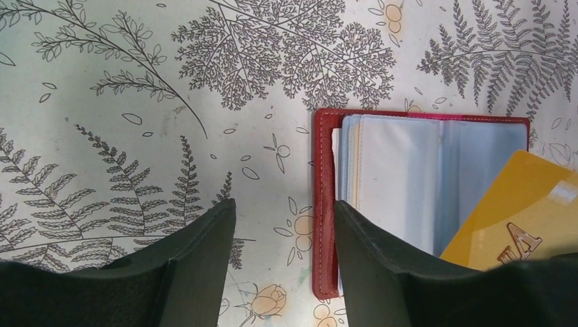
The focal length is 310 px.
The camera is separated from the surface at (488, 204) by 6.3 inches.
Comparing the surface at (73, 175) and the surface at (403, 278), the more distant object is the surface at (73, 175).
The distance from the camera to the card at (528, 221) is 5.9 inches.
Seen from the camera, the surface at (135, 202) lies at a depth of 5.5 inches.
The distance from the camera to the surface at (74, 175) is 5.2 inches.
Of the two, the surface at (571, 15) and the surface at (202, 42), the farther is the surface at (571, 15).
